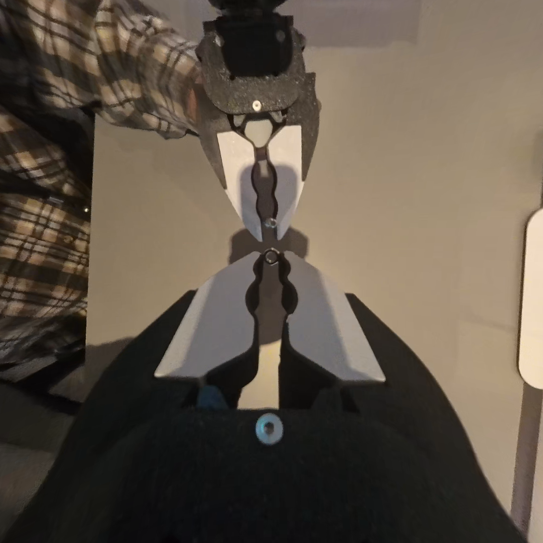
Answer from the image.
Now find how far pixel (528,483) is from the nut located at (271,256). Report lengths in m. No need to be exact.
I'd say 0.46 m.
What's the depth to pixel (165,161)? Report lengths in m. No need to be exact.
Its depth is about 0.30 m.
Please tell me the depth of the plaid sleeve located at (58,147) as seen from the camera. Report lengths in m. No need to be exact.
0.34 m, roughly.
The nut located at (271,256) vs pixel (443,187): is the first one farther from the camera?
nope
